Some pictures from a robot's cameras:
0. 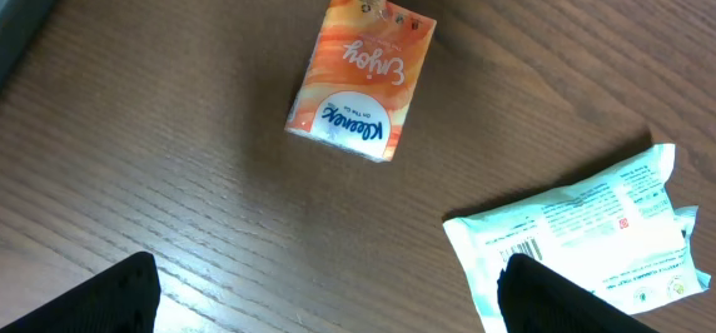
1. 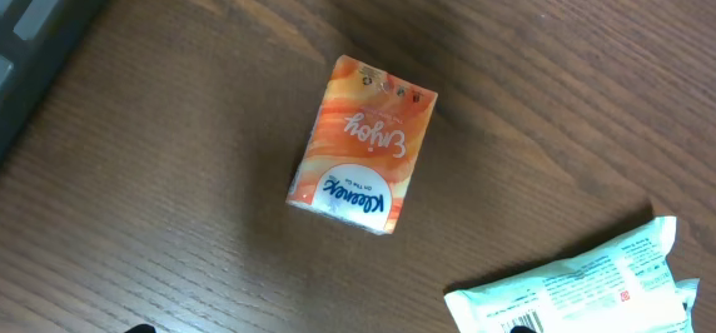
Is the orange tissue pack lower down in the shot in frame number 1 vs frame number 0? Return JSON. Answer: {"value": "yes"}
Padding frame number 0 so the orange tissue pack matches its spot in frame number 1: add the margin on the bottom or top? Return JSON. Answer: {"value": "top"}
